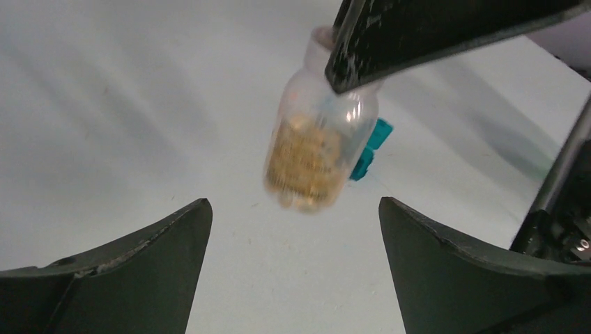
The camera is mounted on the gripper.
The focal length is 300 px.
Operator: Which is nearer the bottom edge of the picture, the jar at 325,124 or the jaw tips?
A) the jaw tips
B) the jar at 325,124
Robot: A)
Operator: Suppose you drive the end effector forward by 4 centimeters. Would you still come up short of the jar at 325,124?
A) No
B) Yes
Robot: A)
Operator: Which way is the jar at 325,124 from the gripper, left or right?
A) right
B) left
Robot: A)
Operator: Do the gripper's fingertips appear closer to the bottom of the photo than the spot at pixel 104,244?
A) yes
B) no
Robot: B)
